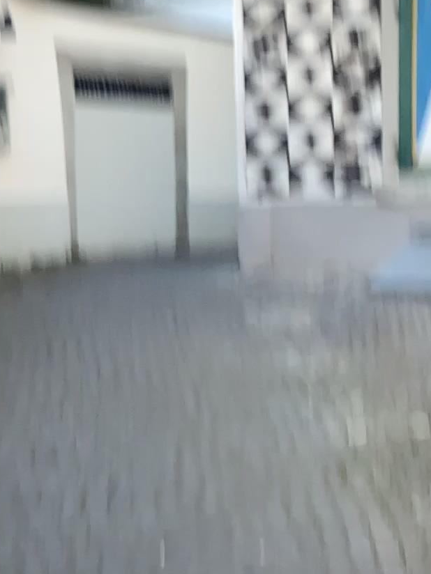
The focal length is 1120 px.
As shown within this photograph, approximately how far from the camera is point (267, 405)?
15.8 ft

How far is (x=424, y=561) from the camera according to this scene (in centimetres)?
313

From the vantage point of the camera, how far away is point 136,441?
13.9 feet

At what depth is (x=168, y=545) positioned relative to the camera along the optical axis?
3.22 metres

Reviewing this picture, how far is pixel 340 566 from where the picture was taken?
310 centimetres
